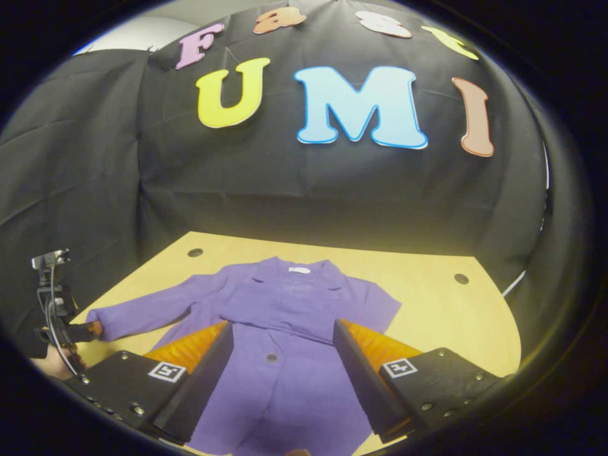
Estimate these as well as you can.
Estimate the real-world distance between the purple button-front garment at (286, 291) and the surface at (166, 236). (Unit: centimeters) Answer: Straight line: 75.6 cm.
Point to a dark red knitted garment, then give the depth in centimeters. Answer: I don't see any dark red knitted garment in this image.
